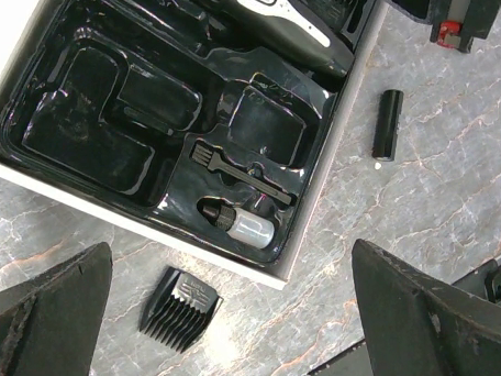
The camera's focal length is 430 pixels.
Prompt: A bar sliding in from the right side of the image would reach which one last, the small black cylinder at pixel [386, 124] or the small bottle at pixel [246, 223]?
[a] the small black cylinder
[b] the small bottle
Response: b

Prompt: If a robot used the small bottle at pixel [246, 223]'s position as its estimate of where the small black cylinder at pixel [386, 124] is, which way would that estimate be off in the image, right or left?
[a] right
[b] left
Response: b

